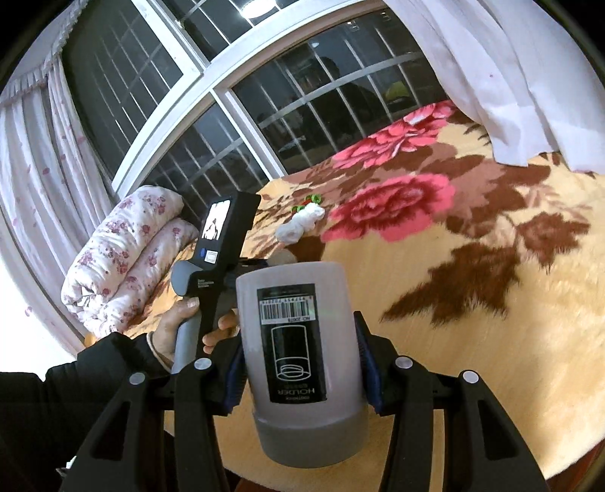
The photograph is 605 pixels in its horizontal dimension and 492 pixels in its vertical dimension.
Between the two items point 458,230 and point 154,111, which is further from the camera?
point 154,111

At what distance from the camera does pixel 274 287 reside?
7.8 centimetres

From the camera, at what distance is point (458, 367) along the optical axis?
9.7cm

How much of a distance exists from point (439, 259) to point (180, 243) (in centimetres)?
87.3

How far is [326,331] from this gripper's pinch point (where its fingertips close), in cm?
5.7

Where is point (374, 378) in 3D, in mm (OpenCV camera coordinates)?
(25, 41, 73)

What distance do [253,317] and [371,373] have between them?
4.7 cm

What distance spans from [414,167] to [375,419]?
15.73 inches

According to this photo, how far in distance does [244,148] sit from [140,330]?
719mm

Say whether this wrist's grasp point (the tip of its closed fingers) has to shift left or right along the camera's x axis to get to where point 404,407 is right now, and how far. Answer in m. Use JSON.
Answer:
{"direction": "right", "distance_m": 0.029}

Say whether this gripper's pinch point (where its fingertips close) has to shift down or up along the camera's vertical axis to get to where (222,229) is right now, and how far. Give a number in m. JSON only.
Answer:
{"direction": "up", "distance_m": 0.068}

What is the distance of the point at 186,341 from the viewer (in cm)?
19.7

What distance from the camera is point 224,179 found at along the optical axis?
91.4cm

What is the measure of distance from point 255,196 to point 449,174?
0.939 ft

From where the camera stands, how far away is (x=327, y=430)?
0.068 meters

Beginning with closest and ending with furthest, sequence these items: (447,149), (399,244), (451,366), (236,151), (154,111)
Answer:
1. (451,366)
2. (399,244)
3. (447,149)
4. (154,111)
5. (236,151)

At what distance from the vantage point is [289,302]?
0.076m

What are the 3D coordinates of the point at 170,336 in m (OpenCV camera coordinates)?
(-0.138, 0.076, 0.203)

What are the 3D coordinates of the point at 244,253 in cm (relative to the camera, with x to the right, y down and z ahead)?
(-12.5, -1.8, 46.7)

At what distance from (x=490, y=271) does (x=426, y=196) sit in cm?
18.4

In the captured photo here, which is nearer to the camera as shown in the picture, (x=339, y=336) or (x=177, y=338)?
(x=339, y=336)

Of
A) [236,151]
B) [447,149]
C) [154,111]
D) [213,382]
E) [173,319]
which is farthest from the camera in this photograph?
[236,151]

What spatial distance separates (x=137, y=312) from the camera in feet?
1.936

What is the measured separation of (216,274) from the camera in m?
0.203

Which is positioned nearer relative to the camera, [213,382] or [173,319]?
[213,382]

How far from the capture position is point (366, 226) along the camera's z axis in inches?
12.27

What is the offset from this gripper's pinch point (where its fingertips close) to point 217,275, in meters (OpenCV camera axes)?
(-0.081, -0.024, 0.074)
